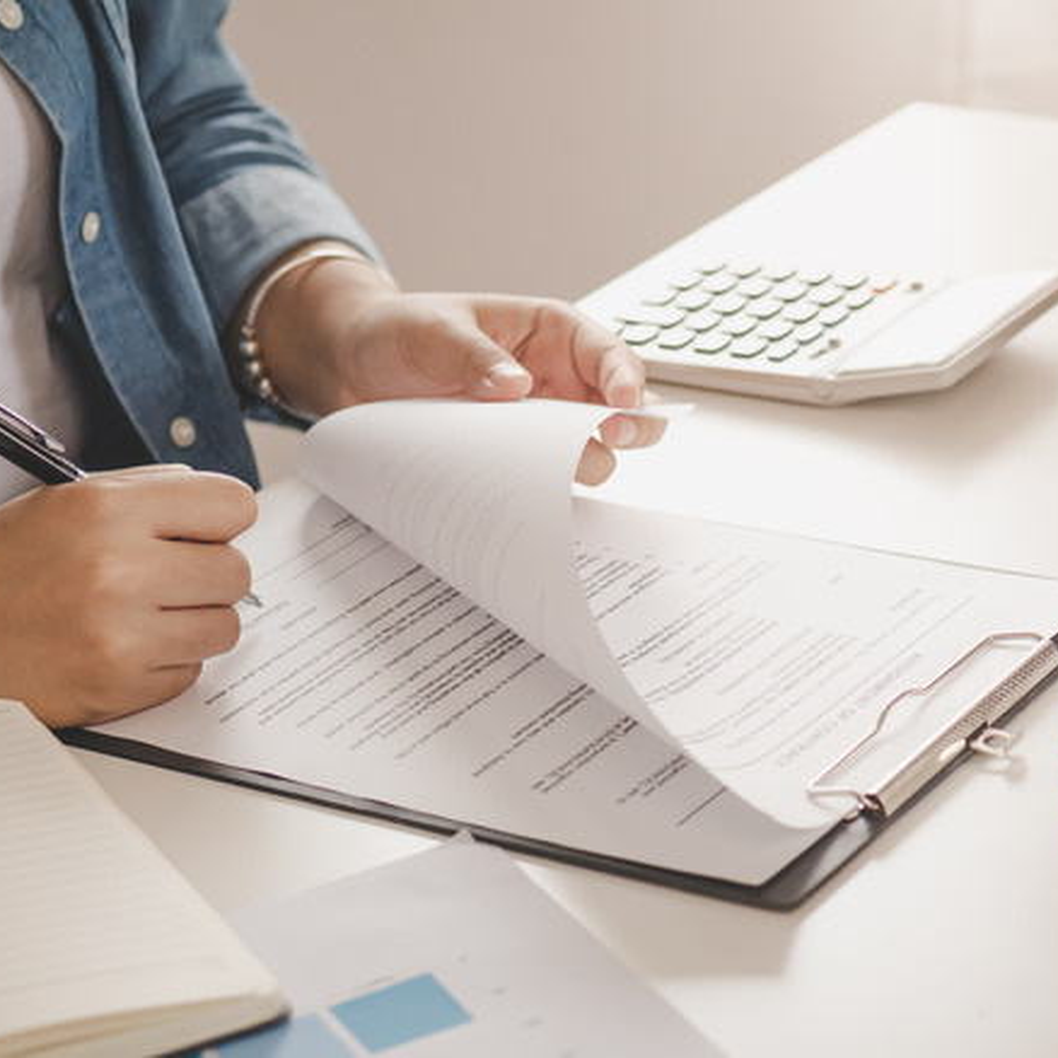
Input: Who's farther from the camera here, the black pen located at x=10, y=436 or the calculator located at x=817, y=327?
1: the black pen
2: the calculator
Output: 2
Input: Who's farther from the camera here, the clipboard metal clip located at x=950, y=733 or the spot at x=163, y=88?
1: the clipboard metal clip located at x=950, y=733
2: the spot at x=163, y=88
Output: 2
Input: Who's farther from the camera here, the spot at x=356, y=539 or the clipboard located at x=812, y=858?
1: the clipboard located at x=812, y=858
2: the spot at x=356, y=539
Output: 2
